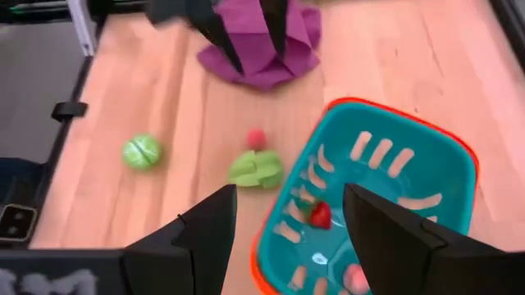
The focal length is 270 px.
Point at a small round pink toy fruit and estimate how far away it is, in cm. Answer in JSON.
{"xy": [256, 140], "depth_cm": 37.3}
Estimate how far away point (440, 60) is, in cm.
42.3
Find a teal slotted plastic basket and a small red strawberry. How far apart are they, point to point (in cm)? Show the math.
Teal slotted plastic basket: at (374, 148), depth ≈ 34.5 cm
Small red strawberry: at (320, 220), depth ≈ 32.3 cm
Difference across the image ≈ 11.6 cm
Depth difference = 34.5 − 32.3 = 2.2 cm
Total distance = √(difference across the image² + depth difference²) = √(11.6² + 2.2²) = 11.8 cm
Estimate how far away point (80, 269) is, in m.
0.035
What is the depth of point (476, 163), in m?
0.262
